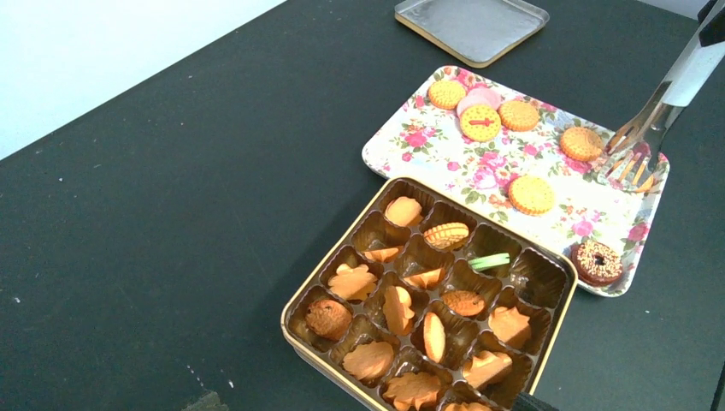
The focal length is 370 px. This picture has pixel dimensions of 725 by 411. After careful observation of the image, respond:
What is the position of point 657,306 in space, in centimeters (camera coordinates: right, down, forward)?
(26.9, 9.1, 33.9)

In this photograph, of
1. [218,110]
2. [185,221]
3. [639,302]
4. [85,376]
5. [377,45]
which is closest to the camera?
[85,376]

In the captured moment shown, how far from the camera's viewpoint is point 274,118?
1.556 feet

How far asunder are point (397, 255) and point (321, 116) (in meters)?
0.233

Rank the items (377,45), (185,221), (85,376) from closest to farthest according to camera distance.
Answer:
(85,376)
(185,221)
(377,45)

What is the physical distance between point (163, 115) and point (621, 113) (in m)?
0.592

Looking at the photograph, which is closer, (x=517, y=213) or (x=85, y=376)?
(x=85, y=376)

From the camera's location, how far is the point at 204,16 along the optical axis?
554 millimetres

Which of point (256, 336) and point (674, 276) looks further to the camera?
point (674, 276)

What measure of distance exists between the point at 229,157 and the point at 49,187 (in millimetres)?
203

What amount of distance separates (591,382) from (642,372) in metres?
0.046

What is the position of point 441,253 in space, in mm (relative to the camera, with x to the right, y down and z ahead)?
(66, 39, 325)

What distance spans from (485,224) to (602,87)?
0.333 m

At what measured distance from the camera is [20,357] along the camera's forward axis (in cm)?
31.9

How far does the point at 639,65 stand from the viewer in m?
0.530

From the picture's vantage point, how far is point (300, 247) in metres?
0.375

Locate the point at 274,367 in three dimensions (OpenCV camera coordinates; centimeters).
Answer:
(-7.7, 13.5, 31.4)

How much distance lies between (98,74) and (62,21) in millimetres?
71

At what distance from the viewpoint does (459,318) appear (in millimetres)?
296

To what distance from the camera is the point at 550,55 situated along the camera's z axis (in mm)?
543

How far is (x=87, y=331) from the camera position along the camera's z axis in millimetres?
331

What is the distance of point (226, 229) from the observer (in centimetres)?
38.7

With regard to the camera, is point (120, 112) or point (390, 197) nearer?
point (390, 197)
